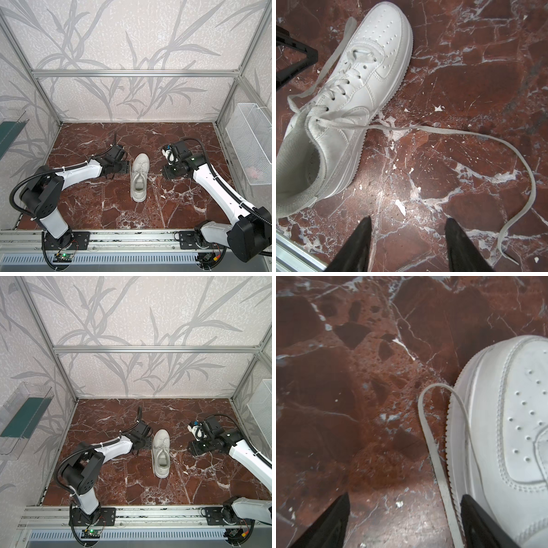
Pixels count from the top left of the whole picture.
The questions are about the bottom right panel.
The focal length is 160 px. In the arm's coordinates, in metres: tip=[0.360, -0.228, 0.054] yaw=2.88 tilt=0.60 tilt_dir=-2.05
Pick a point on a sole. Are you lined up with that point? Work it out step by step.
Sole: pixel (457, 438)
Spot straight below the gripper: (395, 482)
Gap right in the picture ≈ 0.049 m
Gap up in the picture ≈ 0.036 m
Picture right, in the arm's axes = (cos(yaw), sin(yaw)) = (cos(2.88), sin(2.88)) = (-0.966, 0.259)
Picture up, in the arm's axes = (-sin(yaw), cos(yaw)) = (-0.259, -0.966)
Move = gap right × picture right + gap up × picture up = 0.049 × (-0.966, 0.259) + 0.036 × (-0.259, -0.966) = (-0.057, -0.022) m
Target = tip + move = (0.360, -0.228) + (-0.057, -0.022) = (0.303, -0.250) m
Length of the move = √((-0.057)² + (-0.022)²) = 0.061 m
Lined up (within 0.02 m)? 0.061 ≥ 0.02, so no
